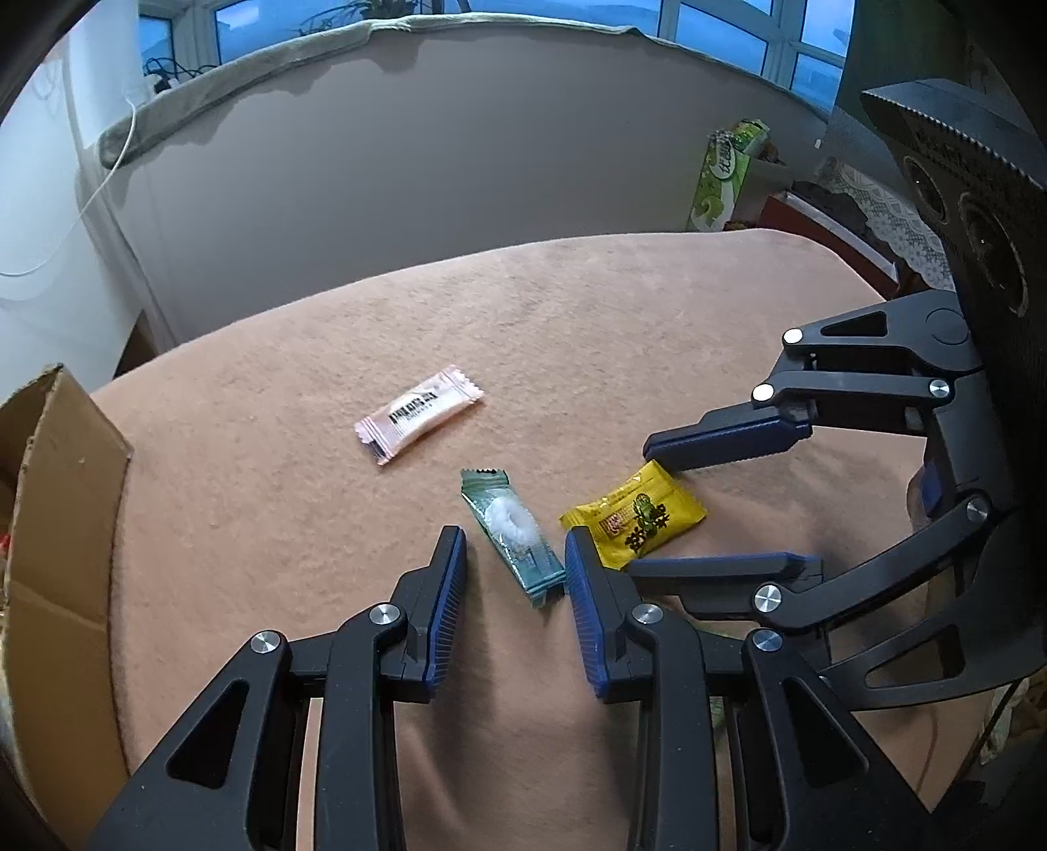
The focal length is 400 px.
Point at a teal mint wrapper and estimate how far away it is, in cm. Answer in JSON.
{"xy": [514, 534], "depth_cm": 11.8}
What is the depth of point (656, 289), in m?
0.213
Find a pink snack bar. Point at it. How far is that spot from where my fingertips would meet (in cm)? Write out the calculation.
Where the fingertips would meet: at (516, 539), depth ~ 13.1 cm
Pink snack bar: at (419, 413), depth ~ 15.0 cm
Ahead = object depth - fingertip depth = 15.0 - 13.1 = 1.9 cm
Right of the fingertips ~ -3.7 cm
Down from the fingertips ~ -4.3 cm
Total distance = sqrt(ahead**2 + right**2 + down**2) = sqrt(1.9**2 + (-3.7)**2 + (-4.3)**2) = 6.0 cm
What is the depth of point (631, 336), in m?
0.187
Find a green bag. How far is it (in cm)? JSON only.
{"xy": [724, 174], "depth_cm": 61.8}
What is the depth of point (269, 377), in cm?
16.4
